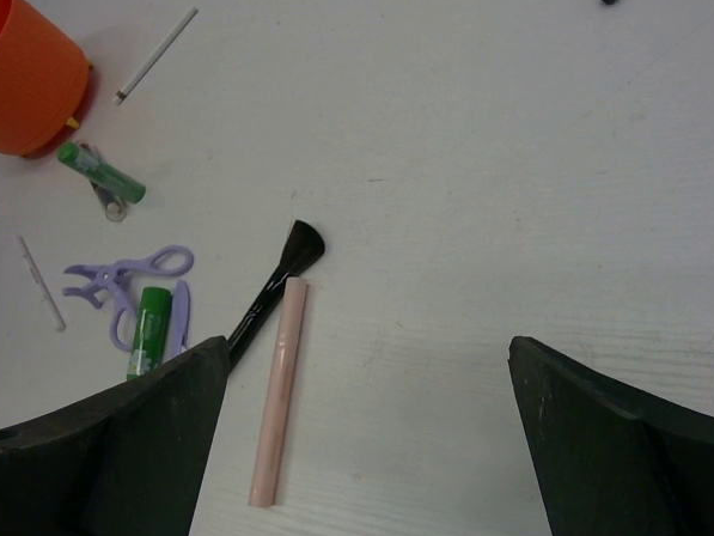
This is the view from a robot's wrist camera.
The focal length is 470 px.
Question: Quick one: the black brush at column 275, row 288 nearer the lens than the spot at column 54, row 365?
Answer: yes

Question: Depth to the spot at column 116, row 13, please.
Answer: 570 millimetres

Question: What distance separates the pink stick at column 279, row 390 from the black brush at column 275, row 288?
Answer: 65 millimetres

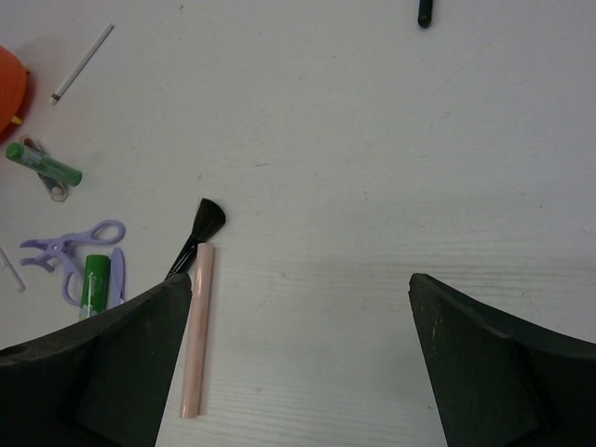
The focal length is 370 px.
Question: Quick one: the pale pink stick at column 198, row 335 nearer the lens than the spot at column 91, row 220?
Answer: yes

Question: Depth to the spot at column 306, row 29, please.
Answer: 338 millimetres

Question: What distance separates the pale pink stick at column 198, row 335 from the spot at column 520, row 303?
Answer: 218 millimetres

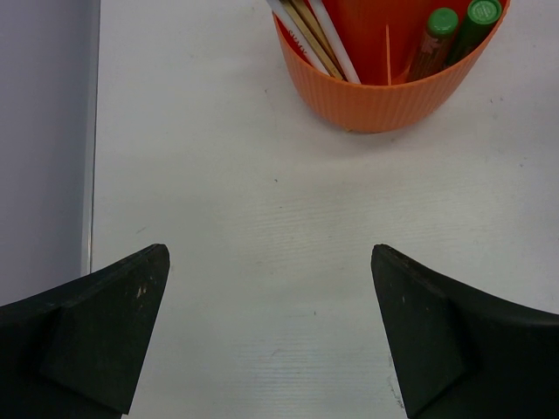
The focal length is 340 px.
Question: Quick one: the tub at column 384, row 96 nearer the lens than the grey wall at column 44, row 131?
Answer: yes

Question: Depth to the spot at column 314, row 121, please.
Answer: 305 millimetres

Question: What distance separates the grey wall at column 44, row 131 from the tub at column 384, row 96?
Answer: 323 millimetres

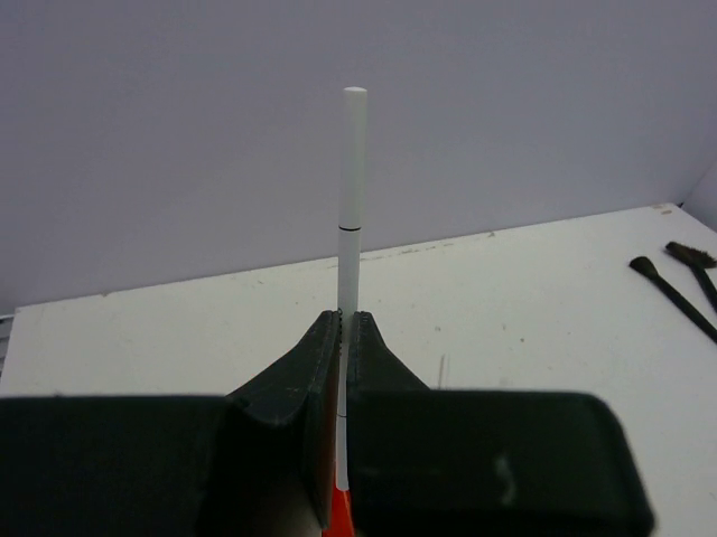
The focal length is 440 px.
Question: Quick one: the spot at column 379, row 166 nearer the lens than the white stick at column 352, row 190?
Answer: no

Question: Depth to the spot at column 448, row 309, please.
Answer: 577 millimetres

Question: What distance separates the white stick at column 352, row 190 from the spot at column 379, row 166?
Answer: 439 millimetres

